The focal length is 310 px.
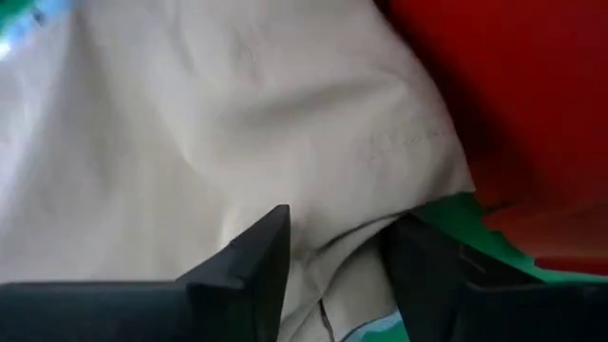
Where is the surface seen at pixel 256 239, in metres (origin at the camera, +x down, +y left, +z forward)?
(0.017, 0.012, 0.076)

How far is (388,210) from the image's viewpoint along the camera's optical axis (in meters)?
0.092

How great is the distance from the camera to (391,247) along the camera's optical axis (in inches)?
3.64

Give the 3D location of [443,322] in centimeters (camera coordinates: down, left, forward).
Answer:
(3.3, -3.0, 6.6)

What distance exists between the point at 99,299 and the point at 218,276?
0.026 metres

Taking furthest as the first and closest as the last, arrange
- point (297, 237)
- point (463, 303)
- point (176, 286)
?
point (297, 237)
point (463, 303)
point (176, 286)

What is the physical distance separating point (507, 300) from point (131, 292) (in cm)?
5.4

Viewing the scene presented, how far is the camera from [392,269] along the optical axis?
0.093 m

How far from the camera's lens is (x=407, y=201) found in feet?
0.300

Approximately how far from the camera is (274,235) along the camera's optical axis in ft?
0.256

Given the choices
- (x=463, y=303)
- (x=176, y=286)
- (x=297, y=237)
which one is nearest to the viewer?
(x=176, y=286)

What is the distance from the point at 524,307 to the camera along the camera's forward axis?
0.147 feet

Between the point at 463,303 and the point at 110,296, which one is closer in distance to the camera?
the point at 110,296

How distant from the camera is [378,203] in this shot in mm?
93

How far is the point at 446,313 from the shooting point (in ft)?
0.213

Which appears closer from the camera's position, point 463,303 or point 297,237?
point 463,303

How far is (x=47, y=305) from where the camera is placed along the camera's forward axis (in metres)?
0.034

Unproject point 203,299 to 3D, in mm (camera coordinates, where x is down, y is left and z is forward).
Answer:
(15, 12, 36)

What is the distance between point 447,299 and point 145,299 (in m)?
0.058

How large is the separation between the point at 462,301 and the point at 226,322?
45 millimetres

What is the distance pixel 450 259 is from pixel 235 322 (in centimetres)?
4.6
